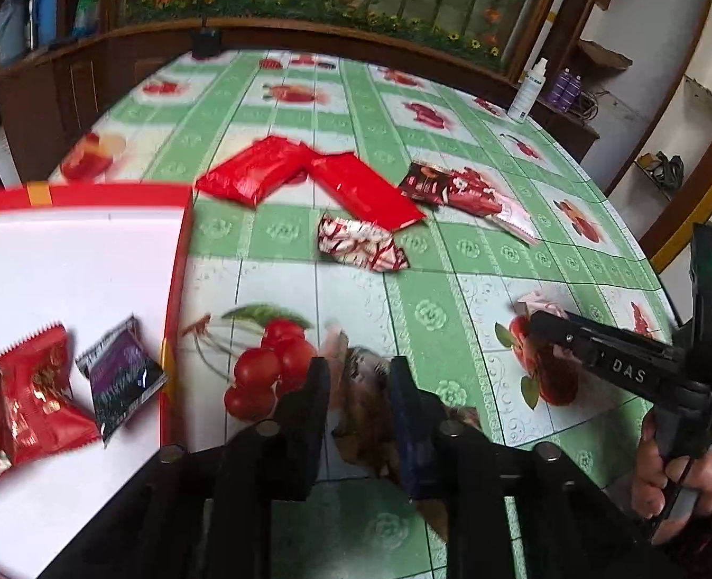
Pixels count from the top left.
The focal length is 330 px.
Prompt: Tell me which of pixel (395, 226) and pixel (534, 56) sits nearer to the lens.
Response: pixel (395, 226)

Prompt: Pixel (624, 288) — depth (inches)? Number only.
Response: 12.3

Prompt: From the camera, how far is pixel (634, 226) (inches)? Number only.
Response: 41.5

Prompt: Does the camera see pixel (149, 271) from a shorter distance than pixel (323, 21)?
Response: Yes.

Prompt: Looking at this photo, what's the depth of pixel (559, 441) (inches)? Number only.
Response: 6.8

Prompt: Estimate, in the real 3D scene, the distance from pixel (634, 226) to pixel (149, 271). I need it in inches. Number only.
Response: 65.5

